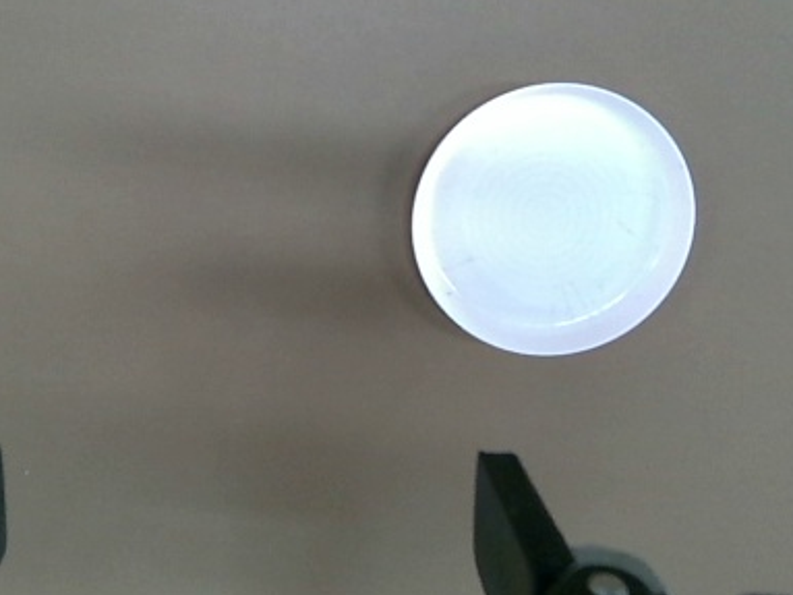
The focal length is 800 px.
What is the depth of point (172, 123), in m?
0.541
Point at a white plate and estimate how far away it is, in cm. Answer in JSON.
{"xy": [555, 202], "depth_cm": 53.8}
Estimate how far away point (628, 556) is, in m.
0.595
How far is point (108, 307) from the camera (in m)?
0.570
